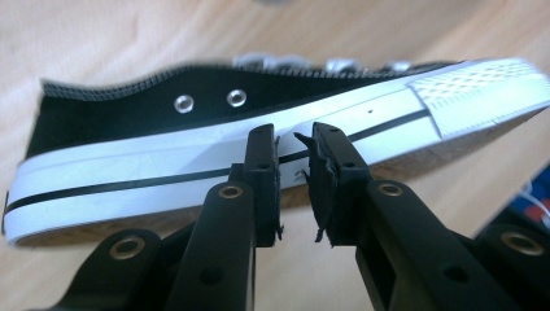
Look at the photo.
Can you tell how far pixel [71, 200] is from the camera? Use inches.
5.1 inches

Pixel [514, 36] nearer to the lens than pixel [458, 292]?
no

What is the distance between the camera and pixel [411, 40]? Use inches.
8.0 inches

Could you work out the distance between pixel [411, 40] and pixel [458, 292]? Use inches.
7.9 inches

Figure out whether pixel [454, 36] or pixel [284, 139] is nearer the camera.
pixel [284, 139]

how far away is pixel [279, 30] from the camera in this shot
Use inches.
7.4 inches

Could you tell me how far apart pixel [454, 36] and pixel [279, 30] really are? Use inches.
5.3 inches

